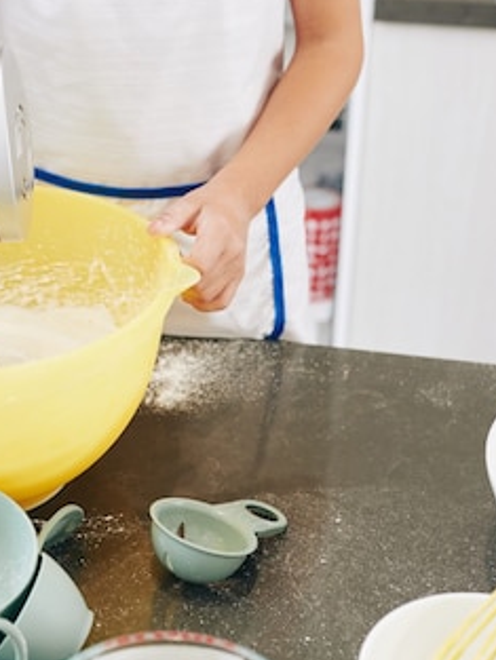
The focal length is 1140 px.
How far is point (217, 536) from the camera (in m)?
0.80
